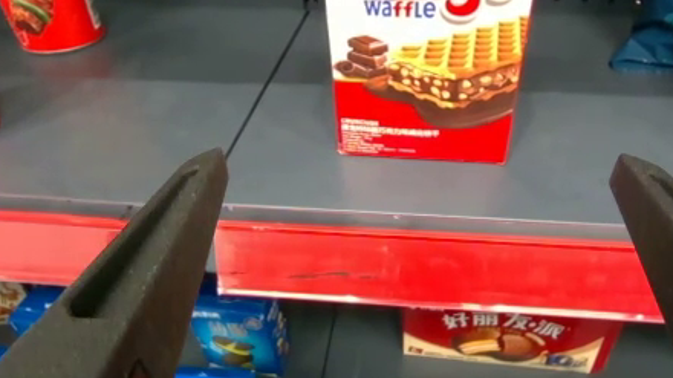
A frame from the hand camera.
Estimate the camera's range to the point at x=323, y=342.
Around 27.0 in.

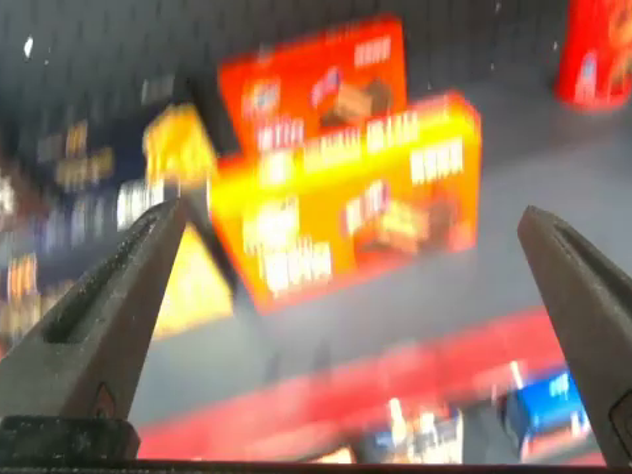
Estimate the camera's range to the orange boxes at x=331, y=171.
Around 10.4 in.

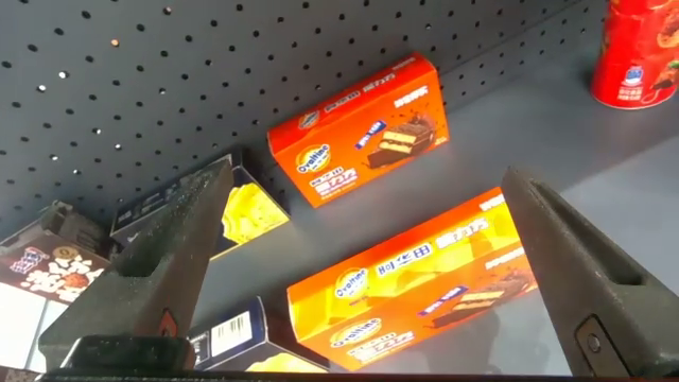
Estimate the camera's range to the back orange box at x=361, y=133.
Around 13.9 in.

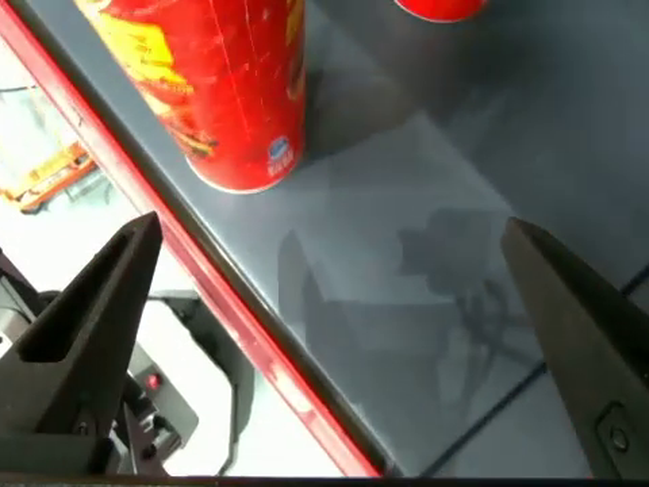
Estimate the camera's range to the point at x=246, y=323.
Around 9.4 in.

